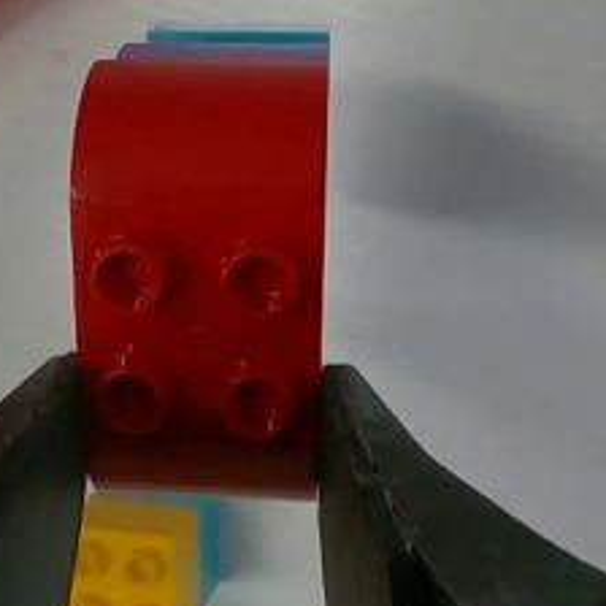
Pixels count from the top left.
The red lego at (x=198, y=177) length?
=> 0.057 m
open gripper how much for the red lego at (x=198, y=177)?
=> 0.031 m
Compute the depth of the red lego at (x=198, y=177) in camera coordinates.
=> 0.131 m
